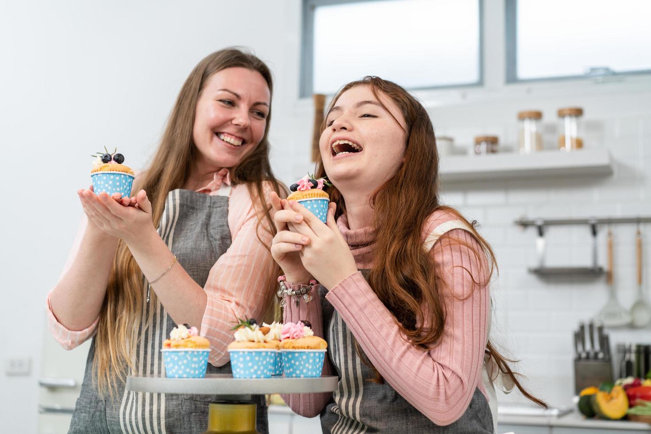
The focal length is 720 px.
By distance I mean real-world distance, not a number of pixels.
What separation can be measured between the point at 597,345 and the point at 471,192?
42.1 inches

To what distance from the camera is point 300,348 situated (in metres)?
1.37

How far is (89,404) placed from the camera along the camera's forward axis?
5.92 ft

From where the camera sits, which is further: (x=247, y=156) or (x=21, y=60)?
(x=21, y=60)

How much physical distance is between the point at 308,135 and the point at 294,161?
190mm

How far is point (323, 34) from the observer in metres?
4.76

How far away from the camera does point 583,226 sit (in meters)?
3.90

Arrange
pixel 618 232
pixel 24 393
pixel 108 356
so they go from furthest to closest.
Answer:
pixel 24 393
pixel 618 232
pixel 108 356

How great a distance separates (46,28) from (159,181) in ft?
11.2

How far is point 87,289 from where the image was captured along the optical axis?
172 cm

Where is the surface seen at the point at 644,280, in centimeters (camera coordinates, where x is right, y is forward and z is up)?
(168, 377, -34)

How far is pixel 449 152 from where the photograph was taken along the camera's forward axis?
3.98 meters

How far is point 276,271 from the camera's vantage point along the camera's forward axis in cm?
183

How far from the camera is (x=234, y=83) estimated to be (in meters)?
2.03

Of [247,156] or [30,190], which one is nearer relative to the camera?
[247,156]

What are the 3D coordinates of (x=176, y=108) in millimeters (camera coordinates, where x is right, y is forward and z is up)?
(-436, 2094, 317)

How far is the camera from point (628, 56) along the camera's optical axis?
13.4 ft

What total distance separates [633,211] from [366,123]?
2.65 meters

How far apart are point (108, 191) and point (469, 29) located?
3.37 meters

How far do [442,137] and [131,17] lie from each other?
2.39 meters

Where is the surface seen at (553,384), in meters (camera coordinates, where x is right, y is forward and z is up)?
(1.22, 3.83, -0.90)

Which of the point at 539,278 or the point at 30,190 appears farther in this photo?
the point at 30,190

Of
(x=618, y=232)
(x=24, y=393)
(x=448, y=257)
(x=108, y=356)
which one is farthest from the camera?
(x=24, y=393)
